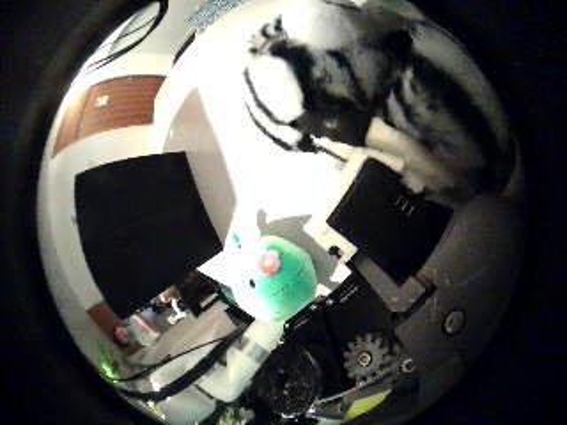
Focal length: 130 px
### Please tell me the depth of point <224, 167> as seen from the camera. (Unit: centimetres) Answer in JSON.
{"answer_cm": 21.8}

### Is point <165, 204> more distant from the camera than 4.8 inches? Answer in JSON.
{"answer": true}

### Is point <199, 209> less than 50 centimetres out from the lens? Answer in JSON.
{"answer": true}

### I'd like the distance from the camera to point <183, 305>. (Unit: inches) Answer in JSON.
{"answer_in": 27.5}

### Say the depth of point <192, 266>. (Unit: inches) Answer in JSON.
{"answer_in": 8.9}

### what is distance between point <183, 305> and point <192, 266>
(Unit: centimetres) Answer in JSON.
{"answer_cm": 94.2}

